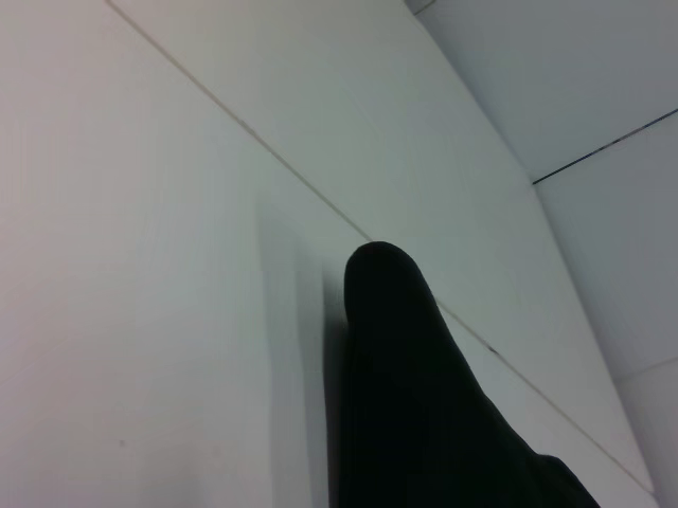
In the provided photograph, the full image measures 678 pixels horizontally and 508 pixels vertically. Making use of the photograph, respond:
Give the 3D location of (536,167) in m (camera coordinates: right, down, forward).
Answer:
(0.329, -0.144, 1.042)

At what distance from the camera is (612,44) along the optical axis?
92.8cm

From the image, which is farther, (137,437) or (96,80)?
(96,80)

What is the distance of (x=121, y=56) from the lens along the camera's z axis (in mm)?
256

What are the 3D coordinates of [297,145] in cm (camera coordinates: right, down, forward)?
(-1.9, -6.3, 36.0)

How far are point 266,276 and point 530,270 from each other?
53.7cm

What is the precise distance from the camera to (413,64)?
727mm

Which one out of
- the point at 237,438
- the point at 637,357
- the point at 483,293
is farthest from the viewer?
the point at 637,357

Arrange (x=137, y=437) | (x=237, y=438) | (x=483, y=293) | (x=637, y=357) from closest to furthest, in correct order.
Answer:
(x=137, y=437), (x=237, y=438), (x=483, y=293), (x=637, y=357)

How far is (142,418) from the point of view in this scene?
184 mm

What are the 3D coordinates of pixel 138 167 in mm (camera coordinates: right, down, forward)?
(-70, -32, 233)

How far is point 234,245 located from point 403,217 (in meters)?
0.218

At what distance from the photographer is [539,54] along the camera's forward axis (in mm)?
949

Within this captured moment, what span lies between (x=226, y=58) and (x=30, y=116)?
153 millimetres

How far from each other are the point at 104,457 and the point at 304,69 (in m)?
0.316

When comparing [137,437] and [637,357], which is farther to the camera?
[637,357]

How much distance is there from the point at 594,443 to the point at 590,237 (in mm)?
407

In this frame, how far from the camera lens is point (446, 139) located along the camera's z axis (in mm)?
696

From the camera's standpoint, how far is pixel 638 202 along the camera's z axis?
0.931 metres

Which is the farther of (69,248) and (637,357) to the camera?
(637,357)

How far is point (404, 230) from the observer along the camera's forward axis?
1.474 feet

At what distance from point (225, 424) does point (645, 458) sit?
736 mm

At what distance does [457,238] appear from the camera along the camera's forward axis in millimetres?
553
